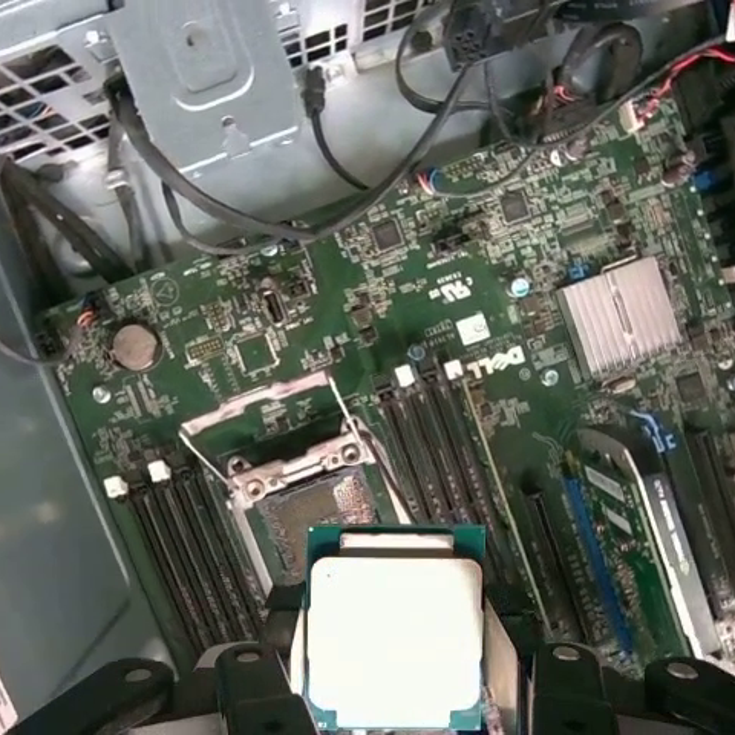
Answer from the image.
Input: If the image were rotated by two quarter turns, would the green motherboard located at (527, 360) sit on the left or right?
Output: left
Input: If someone looks at this photo as it is, which side, left or right, should they search for the finned silver heatsink?
Output: right
Input: Poking the finned silver heatsink so it moves away from the image's vertical centre line: right or left side?
Output: left
